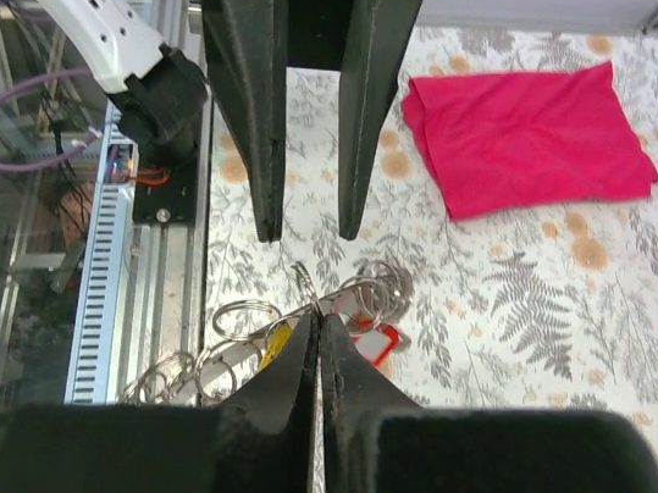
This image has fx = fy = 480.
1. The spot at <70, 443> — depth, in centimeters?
The depth is 3.2 cm.
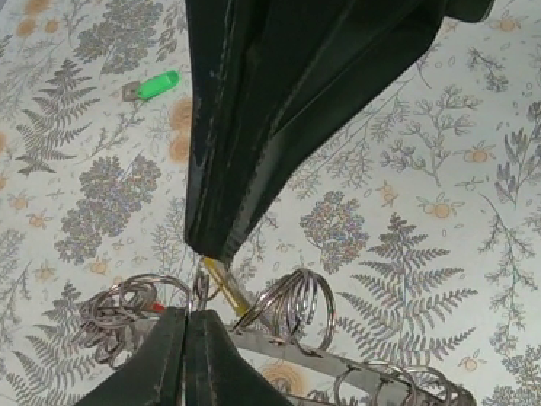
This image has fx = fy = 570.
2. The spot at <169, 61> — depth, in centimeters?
The depth is 61.7 cm.
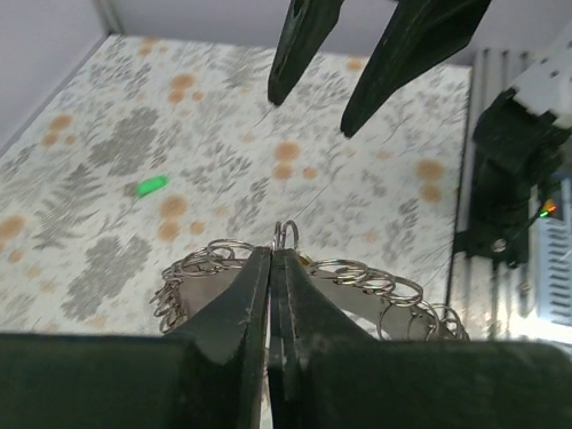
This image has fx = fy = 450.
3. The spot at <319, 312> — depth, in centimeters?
The depth is 9.0 cm.
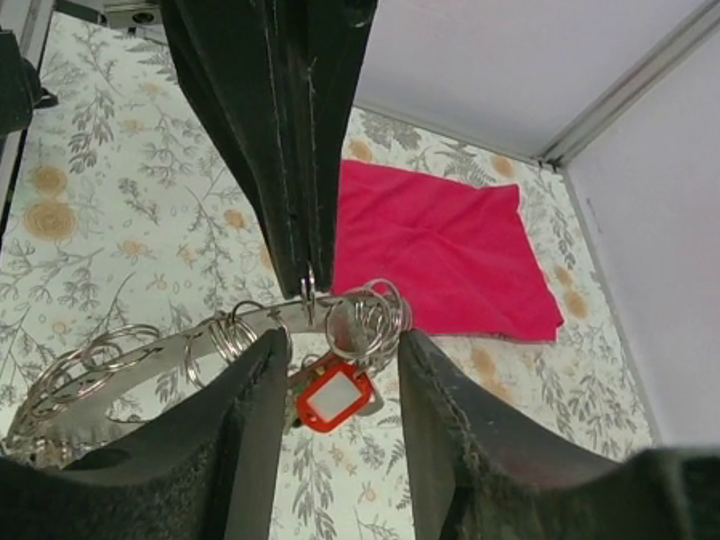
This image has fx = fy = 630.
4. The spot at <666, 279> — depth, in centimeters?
The depth is 79.9 cm.
